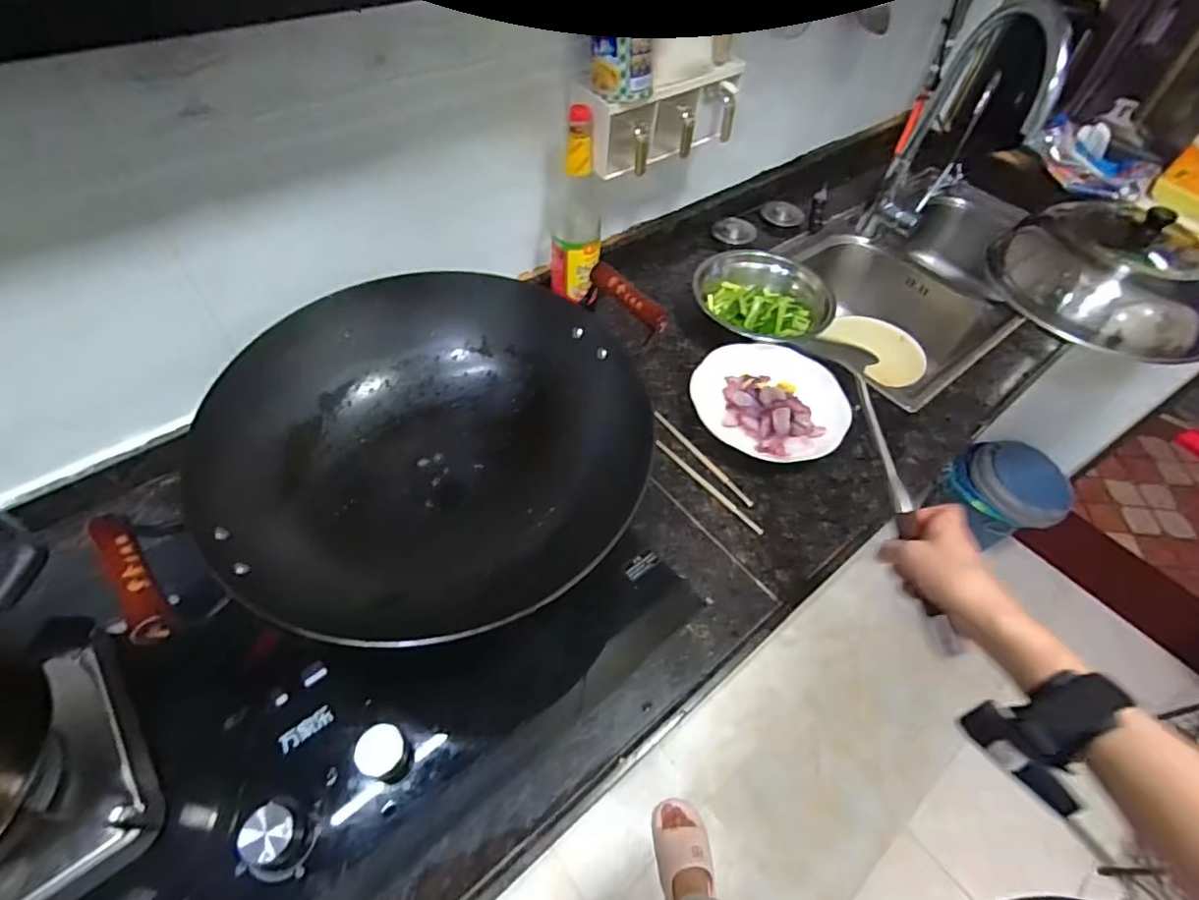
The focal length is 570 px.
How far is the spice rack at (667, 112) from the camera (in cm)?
75.1
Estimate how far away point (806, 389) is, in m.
0.747
